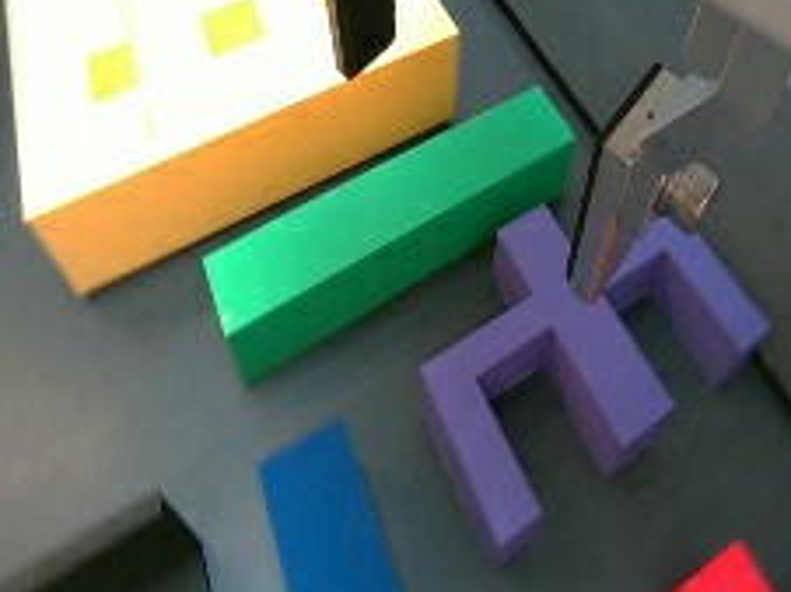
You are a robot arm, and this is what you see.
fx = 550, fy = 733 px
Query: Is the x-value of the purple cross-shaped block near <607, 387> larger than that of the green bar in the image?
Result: yes
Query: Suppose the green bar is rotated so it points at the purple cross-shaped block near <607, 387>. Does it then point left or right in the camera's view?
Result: right
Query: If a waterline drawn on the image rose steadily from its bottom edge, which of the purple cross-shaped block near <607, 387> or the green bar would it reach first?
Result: the purple cross-shaped block
